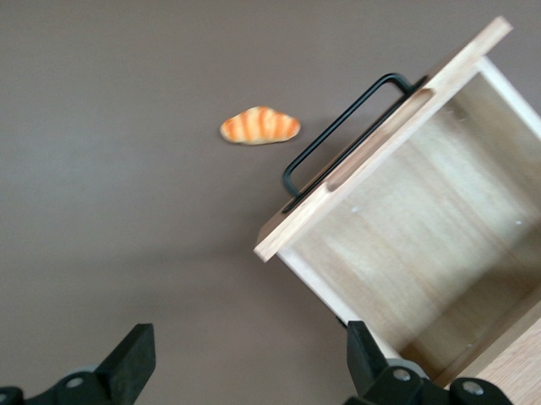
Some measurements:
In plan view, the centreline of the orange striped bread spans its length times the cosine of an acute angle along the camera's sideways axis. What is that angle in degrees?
approx. 1 deg
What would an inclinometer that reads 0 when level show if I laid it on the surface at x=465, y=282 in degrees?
approx. 3 deg
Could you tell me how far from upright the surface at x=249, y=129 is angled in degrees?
approx. 79 deg
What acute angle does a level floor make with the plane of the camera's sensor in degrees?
approx. 4 deg
